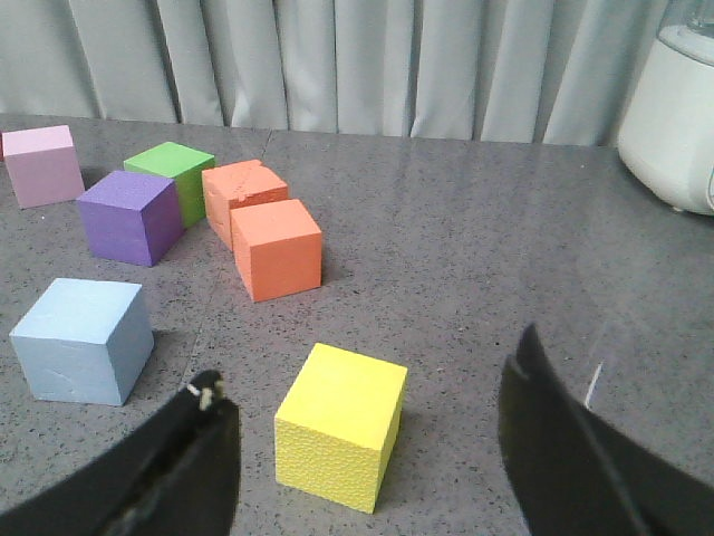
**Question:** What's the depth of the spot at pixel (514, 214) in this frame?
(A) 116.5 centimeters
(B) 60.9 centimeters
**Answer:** (B) 60.9 centimeters

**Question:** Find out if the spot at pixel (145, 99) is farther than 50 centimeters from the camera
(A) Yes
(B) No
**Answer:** (A) Yes

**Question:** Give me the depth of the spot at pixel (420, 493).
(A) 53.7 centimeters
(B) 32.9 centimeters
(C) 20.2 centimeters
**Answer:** (B) 32.9 centimeters

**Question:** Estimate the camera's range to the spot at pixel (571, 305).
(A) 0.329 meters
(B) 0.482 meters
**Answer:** (B) 0.482 meters

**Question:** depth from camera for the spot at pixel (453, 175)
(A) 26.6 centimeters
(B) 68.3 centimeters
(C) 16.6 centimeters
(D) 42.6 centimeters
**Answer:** (B) 68.3 centimeters

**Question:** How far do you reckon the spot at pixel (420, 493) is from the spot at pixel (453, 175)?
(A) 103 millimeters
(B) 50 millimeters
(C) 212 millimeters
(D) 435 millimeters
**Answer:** (D) 435 millimeters

